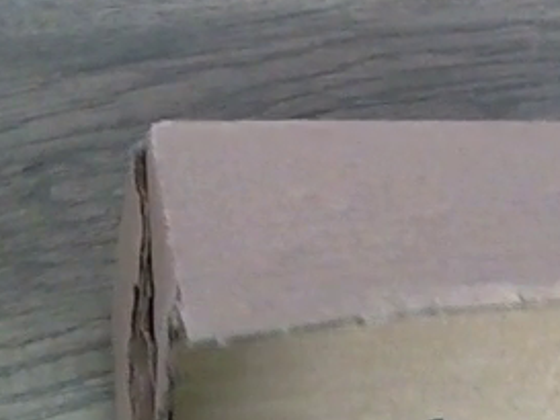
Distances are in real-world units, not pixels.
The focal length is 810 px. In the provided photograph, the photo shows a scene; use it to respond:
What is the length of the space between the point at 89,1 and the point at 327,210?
24.6 centimetres

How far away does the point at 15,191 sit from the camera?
314 mm

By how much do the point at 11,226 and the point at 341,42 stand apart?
0.541 ft

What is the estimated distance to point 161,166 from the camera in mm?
134

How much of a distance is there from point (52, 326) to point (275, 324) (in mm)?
207

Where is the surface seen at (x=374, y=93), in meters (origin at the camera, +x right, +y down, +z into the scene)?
(0.042, -0.053, 0.361)

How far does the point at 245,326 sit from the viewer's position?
115 mm

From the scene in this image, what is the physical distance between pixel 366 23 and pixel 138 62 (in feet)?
0.352

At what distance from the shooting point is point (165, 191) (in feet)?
0.430

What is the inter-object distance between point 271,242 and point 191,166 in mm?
20

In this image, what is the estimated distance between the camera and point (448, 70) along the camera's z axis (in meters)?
0.373

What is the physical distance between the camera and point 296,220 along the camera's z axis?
13.2 centimetres

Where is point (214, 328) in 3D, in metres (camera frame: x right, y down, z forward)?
(-0.009, 0.017, 0.114)

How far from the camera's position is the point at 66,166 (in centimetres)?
32.1

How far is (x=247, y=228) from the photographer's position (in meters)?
0.129

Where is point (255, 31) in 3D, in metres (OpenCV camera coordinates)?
(-0.011, -0.080, 0.357)

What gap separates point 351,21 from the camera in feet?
1.212
